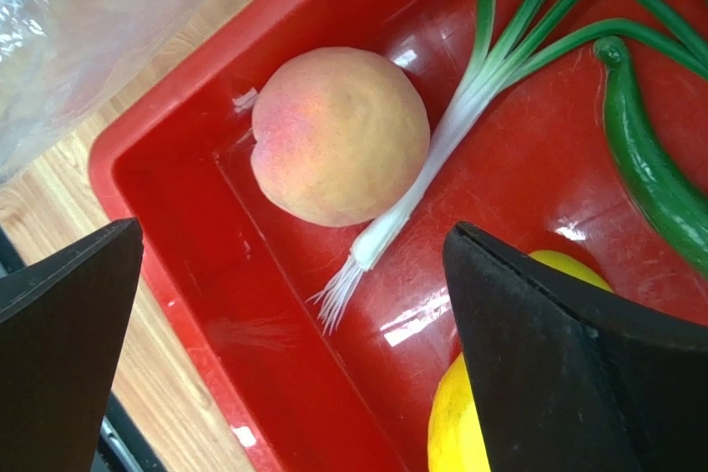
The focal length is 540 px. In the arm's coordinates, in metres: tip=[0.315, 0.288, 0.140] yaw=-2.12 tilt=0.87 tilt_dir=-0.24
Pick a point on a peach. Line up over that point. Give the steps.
Peach: pixel (340, 114)
Where the gripper would land: (341, 207)
Offset right in the image ≈ 0.001 m
Offset up in the image ≈ 0.035 m
Image right, in the arm's axes = (cos(yaw), sin(yaw)) = (cos(-2.12), sin(-2.12)) = (-0.522, -0.853)
Image up, in the arm's axes = (-sin(yaw), cos(yaw)) = (0.853, -0.522)
Move = offset right × image right + offset up × image up = 0.001 × (-0.522, -0.853) + 0.035 × (0.853, -0.522) = (0.029, -0.019) m
Goal = tip + move = (0.315, 0.288) + (0.029, -0.019) = (0.344, 0.269) m
Distance to move = √(0.029² + (-0.019)²) = 0.035 m
Already lined up (within 0.02 m)? 0.035 ≥ 0.02, so no
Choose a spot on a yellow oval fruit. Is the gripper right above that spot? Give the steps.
Yellow oval fruit: pixel (454, 433)
Where the gripper would land: (341, 207)
Offset right in the image ≈ 0.042 m
Offset up in the image ≈ -0.089 m
Image right, in the arm's axes = (cos(yaw), sin(yaw)) = (cos(-2.12), sin(-2.12)) = (-0.522, -0.853)
Image up, in the arm's axes = (-sin(yaw), cos(yaw)) = (0.853, -0.522)
Move = offset right × image right + offset up × image up = 0.042 × (-0.522, -0.853) + (-0.089) × (0.853, -0.522) = (-0.098, 0.011) m
Goal = tip + move = (0.315, 0.288) + (-0.098, 0.011) = (0.217, 0.299) m
Distance to move = √((-0.098)² + 0.011²) = 0.099 m
Lined up (within 0.02 m)? 0.099 ≥ 0.02, so no
